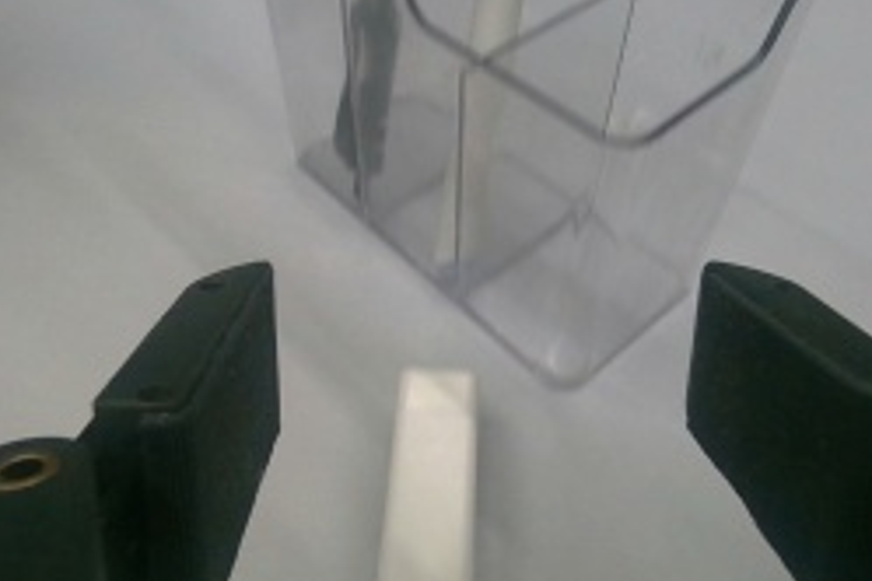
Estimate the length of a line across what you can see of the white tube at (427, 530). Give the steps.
Actual size ≈ 1.8 cm
Edge pixels: (383, 530), (471, 530)
Size in pixels = 471 - 383 = 88 px
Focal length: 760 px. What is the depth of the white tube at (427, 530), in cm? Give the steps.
Distance = focal length * actual size / size in pixels = 760 * 1.8 / 88 = 15.5 cm
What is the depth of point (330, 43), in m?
0.20
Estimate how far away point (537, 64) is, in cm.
17.6
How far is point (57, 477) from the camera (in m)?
0.06
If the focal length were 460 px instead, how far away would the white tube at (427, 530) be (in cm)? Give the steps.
Distance = focal length * actual size / size in pixels = 460 * 1.8 / 88 = 9.4 cm
